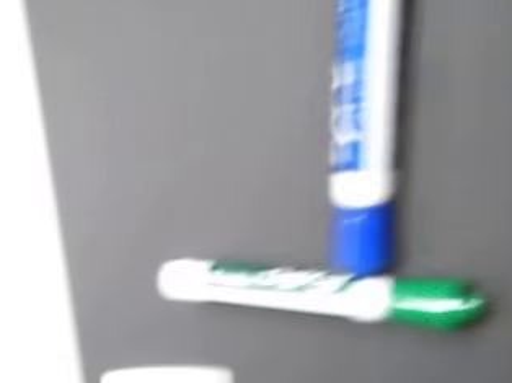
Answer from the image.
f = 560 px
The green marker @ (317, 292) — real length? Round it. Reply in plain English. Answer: It measures roughly 15 centimeters.
